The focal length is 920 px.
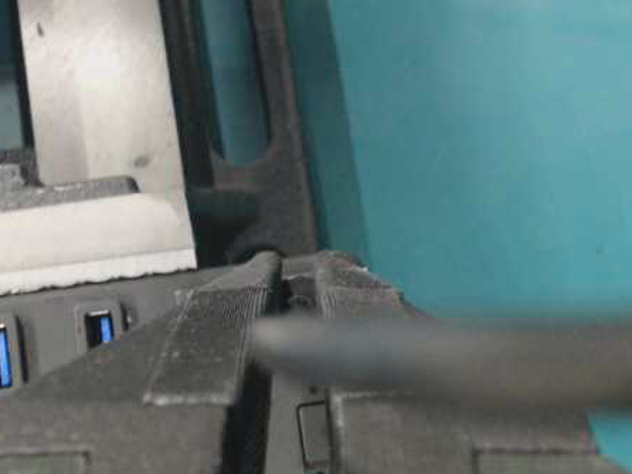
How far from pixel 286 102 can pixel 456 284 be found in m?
0.068

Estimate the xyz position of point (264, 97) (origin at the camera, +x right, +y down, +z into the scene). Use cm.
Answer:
(-1.4, -3.8, 25.3)

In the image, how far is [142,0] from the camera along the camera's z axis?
22.9 centimetres

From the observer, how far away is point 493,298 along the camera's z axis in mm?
253

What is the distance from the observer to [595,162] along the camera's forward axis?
26.2 cm

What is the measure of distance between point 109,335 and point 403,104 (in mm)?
114

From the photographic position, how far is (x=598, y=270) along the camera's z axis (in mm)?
257

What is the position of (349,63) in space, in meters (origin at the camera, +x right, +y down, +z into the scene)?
(0.009, -0.049, 0.261)

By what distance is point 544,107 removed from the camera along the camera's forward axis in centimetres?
26.4

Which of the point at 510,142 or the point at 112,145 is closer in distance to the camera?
the point at 112,145

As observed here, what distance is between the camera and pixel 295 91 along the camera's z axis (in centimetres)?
24.9

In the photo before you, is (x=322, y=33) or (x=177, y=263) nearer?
(x=177, y=263)

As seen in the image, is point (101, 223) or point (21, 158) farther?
point (21, 158)

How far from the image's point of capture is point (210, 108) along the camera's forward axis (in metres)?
0.255

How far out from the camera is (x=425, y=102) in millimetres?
261

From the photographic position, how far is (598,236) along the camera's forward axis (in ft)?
0.849

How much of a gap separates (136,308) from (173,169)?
44 mm

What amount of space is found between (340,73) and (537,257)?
7.6cm

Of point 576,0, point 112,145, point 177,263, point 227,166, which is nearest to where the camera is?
point 177,263

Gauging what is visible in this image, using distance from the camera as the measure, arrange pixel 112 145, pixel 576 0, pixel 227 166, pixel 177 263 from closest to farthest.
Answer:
pixel 177 263 → pixel 112 145 → pixel 227 166 → pixel 576 0

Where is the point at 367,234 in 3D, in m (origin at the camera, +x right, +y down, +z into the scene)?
(0.014, -0.001, 0.253)

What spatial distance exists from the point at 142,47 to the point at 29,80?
28mm

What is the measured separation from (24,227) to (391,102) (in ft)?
0.370
